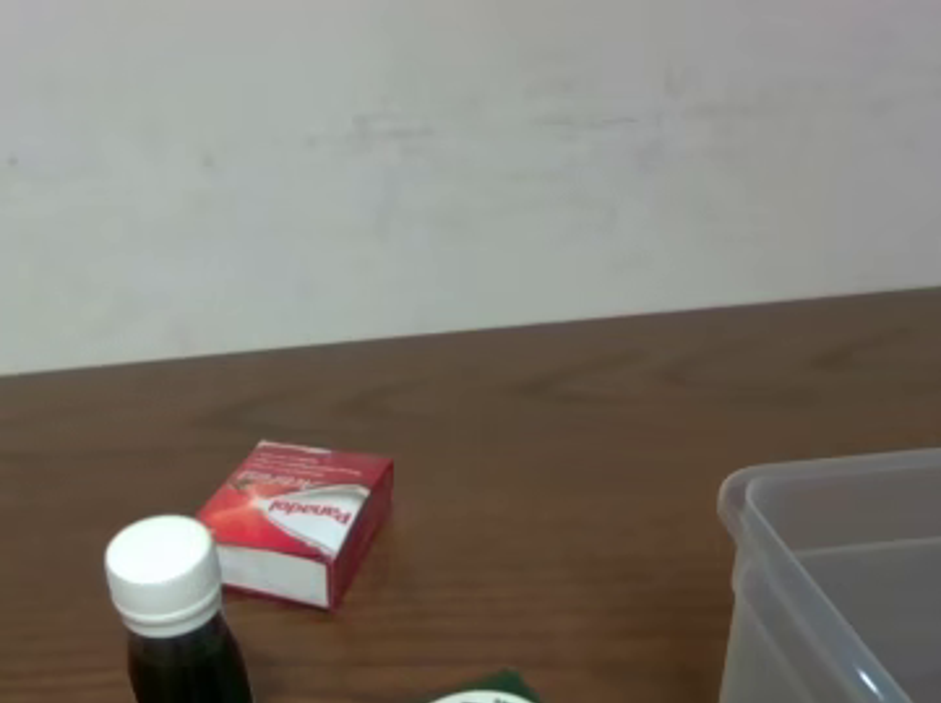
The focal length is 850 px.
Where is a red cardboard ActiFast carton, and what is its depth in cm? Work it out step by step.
Pixel: (295, 509)
Opposite edges: (206, 502), (373, 536)
Apparent size = sqrt((373 - 206)^2 + (536 - 502)^2) = 170 px
Actual size: about 7.7 cm
Depth = focal length * actual size / apparent size = 850 * 7.7 / 170 = 38.5 cm
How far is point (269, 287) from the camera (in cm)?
58.8
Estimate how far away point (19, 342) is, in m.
0.60
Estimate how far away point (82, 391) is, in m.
0.58
